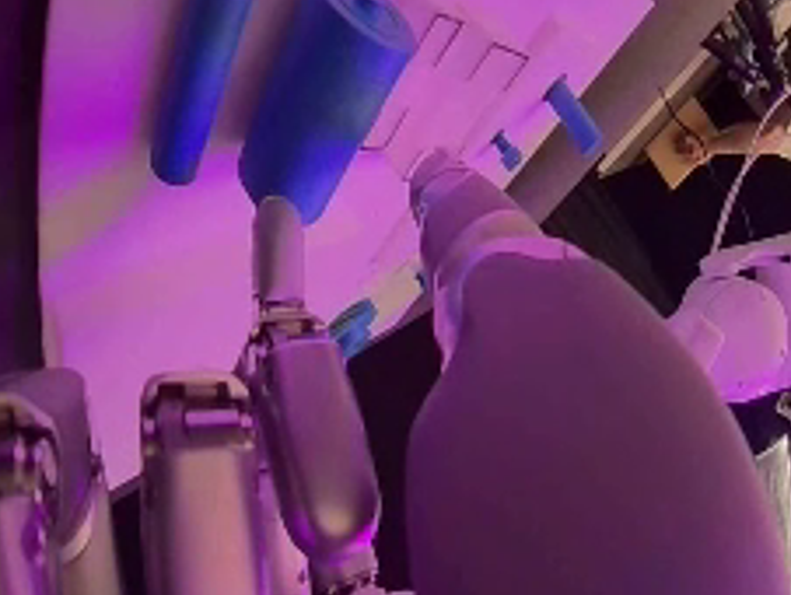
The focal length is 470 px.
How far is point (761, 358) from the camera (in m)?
0.309
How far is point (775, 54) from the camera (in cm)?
55.7
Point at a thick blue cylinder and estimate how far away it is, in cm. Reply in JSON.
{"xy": [344, 50], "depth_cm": 10.6}
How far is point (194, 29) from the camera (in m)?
0.091
